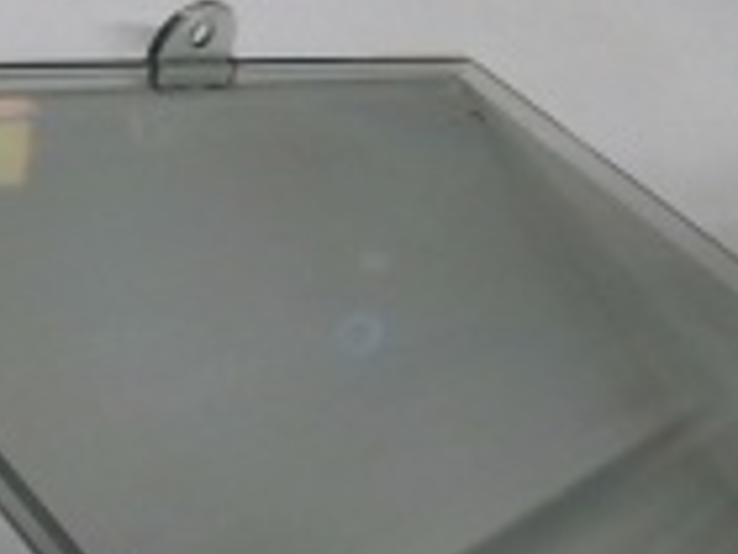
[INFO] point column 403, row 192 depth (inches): 9.2
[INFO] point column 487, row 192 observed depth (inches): 10.1
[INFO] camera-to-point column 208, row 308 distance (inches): 7.0
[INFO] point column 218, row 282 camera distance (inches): 7.2
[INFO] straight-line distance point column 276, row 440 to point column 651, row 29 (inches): 10.4
